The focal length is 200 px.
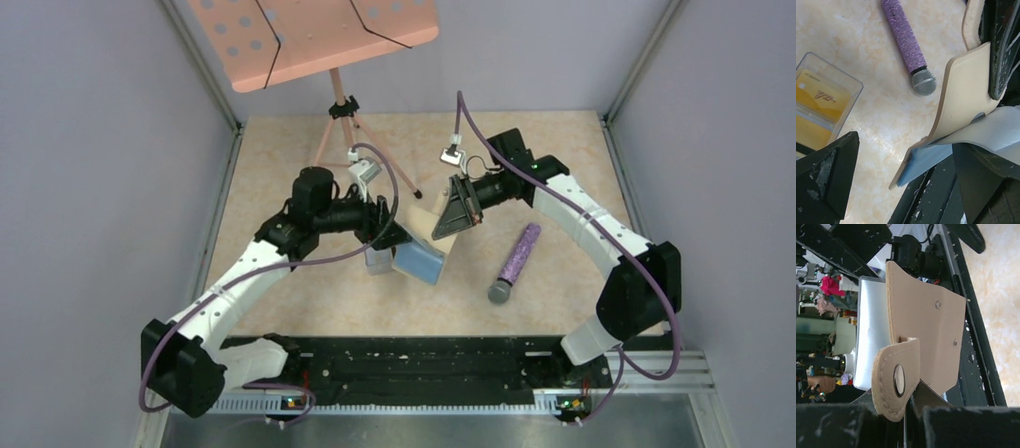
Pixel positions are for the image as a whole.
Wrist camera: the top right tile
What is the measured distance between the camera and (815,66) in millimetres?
347

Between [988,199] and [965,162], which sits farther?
[965,162]

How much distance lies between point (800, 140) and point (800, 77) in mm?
101

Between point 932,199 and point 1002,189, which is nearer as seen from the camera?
point 1002,189

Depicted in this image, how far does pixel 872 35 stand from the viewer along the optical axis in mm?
427

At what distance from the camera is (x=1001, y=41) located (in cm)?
13.9

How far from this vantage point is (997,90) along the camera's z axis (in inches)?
6.03

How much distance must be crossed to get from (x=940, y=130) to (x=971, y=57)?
1.90 inches

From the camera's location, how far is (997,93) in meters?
0.154

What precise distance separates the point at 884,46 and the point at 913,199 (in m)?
0.324

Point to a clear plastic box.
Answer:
(854, 91)

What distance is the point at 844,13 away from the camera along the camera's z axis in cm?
40.2

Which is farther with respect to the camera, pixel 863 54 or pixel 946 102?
pixel 863 54

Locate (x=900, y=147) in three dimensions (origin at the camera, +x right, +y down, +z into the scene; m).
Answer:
(-0.016, 0.070, 0.403)

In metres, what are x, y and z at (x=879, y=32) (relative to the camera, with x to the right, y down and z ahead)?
(-0.063, -0.173, 0.438)

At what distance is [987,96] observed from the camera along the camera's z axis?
0.510ft

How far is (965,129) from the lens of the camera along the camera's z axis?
140 millimetres

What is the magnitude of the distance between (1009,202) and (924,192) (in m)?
0.365
